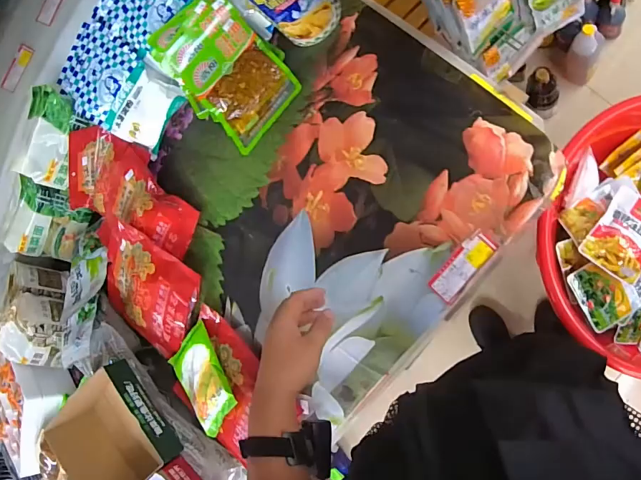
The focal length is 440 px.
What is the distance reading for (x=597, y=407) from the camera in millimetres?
323

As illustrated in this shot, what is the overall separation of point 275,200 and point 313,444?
34.6 centimetres

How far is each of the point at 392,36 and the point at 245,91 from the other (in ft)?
0.834

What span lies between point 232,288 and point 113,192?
1.111 feet

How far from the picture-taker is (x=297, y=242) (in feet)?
2.063

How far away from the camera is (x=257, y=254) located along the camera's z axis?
66.6cm

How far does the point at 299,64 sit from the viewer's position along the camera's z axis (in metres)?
0.676

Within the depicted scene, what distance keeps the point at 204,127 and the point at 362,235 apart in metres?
0.368

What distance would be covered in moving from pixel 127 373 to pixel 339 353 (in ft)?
1.267

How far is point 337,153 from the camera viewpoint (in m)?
0.615

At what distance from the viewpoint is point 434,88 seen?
21.58 inches

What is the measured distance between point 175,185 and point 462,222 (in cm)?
53.3

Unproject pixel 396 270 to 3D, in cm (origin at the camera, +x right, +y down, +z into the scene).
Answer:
(9.7, 3.9, 55.4)

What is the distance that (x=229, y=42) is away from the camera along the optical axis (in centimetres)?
67.9

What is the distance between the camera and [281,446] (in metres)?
0.424

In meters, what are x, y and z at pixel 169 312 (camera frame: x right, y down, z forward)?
(-0.263, 0.119, 0.708)

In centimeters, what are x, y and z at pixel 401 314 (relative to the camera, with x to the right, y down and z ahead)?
(10.1, 9.4, 55.1)

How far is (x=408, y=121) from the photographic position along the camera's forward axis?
0.565 m
